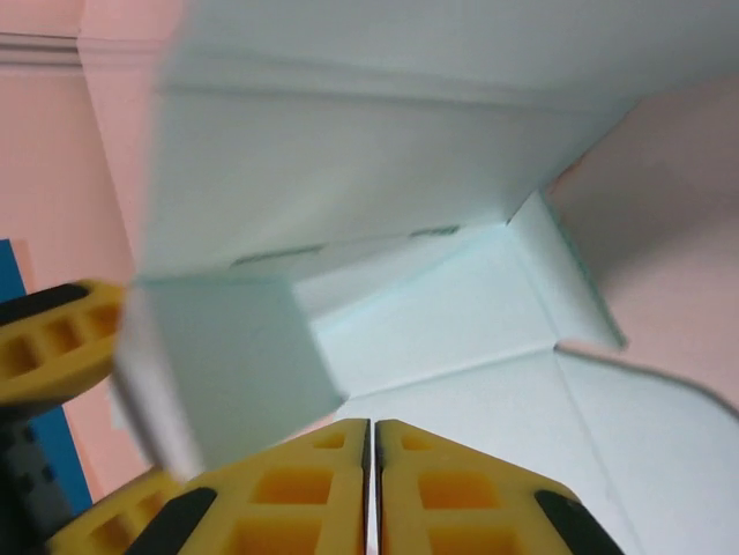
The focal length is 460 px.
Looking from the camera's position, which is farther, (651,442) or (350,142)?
(651,442)

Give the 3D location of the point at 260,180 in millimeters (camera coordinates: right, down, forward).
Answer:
(-16, -15, 69)

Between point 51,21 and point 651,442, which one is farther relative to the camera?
point 51,21

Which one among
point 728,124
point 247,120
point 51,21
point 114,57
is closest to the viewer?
point 247,120

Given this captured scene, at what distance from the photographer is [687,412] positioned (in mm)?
106

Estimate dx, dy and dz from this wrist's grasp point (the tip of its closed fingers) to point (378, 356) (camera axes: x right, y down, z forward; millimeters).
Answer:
(4, 2, 109)

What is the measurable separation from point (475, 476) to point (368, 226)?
0.185 ft

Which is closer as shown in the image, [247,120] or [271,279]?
[247,120]

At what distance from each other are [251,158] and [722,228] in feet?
0.31

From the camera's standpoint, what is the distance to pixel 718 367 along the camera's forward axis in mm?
99

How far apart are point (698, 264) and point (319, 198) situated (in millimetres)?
82

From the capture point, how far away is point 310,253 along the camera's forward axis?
10.5 centimetres

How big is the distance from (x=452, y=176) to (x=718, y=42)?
0.180 feet

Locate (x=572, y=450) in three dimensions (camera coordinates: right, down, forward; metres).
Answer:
(0.061, 0.051, 0.134)

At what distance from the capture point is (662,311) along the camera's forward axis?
10.5 centimetres

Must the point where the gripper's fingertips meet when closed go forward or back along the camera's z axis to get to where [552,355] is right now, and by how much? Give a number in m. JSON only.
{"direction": "forward", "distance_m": 0.038}

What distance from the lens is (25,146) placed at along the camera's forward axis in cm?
59.6

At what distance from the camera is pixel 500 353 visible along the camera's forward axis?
0.15 meters

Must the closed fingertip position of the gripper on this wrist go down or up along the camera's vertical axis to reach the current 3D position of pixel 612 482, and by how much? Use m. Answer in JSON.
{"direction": "down", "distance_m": 0.024}

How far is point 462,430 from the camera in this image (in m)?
0.17

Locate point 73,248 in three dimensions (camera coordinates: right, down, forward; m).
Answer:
(-0.413, -0.042, 0.632)

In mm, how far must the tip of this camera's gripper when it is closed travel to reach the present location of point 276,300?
39

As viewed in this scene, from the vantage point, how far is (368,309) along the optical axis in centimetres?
20.0

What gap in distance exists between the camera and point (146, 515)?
0.413ft

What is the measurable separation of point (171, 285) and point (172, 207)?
0.02 metres

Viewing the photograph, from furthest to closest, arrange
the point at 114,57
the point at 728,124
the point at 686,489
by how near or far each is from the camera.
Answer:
the point at 114,57 > the point at 686,489 > the point at 728,124

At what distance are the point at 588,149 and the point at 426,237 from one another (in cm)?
4.6
